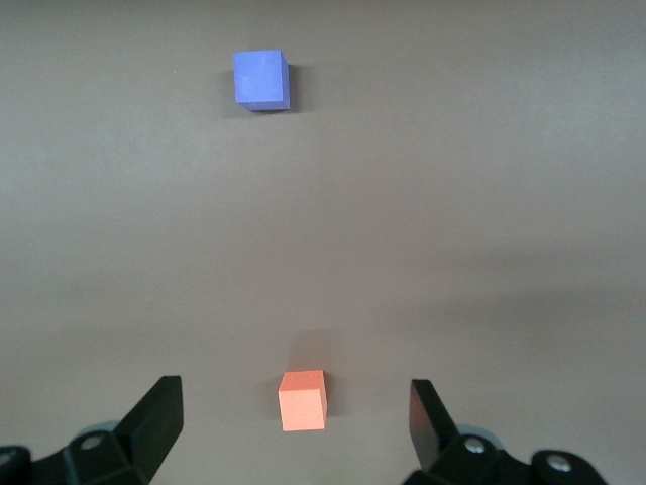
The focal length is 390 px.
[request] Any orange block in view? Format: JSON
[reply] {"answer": true}
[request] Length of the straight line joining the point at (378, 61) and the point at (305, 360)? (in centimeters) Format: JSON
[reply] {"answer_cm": 44.6}
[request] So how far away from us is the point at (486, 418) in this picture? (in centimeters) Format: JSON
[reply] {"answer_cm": 60.8}
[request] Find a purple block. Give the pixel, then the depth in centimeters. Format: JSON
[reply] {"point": [261, 80], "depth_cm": 47.9}
